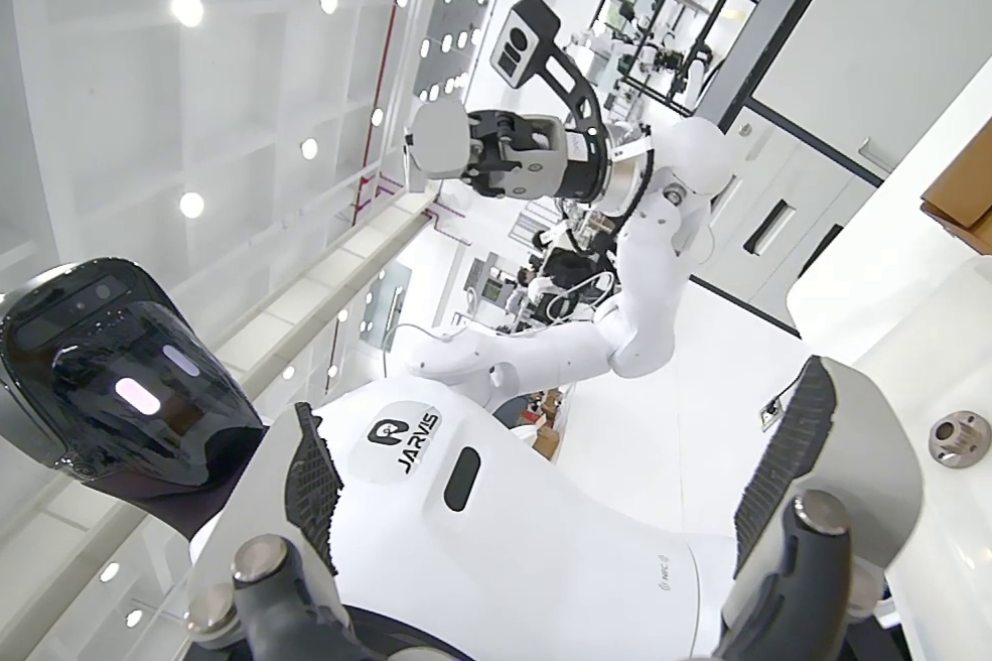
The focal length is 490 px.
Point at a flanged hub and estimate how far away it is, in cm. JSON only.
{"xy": [961, 438], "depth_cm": 41.8}
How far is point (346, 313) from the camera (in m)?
5.897
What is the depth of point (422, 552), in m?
0.370
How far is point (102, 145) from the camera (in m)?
3.134
